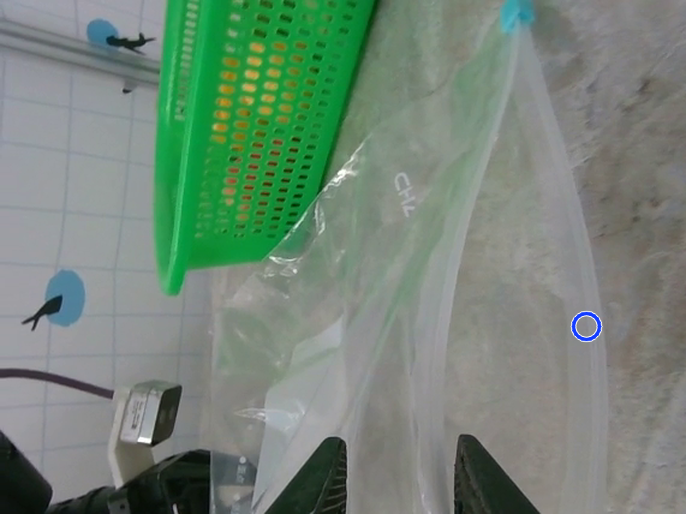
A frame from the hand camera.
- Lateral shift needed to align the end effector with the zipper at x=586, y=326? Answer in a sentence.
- Lining my fingers up with the zipper at x=586, y=326 takes a sideways move of 60 mm right.
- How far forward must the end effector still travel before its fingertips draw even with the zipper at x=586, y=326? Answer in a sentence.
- Moving straight along its axis, the tool tip reaches the level of the zipper at x=586, y=326 after 60 mm.
